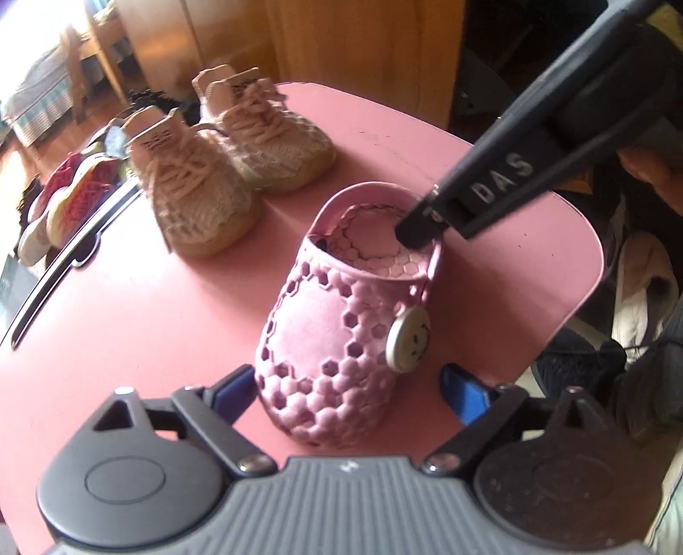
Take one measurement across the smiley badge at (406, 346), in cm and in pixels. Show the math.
Physical span ~ 2.7 cm
Edges: (404, 372), (411, 307)
Span in pixels = sqrt((411 - 404)**2 + (372 - 307)**2) = 65 px
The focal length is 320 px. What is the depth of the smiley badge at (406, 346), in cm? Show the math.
Depth = focal length * physical span / span in pixels = 320 * 2.7 / 65 = 13.3 cm
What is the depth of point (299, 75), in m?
0.343
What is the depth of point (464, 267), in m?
0.183
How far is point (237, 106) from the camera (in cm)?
18.7
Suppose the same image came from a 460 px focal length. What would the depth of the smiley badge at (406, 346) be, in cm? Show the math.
Depth = focal length * physical span / span in pixels = 460 * 2.7 / 65 = 19.1 cm
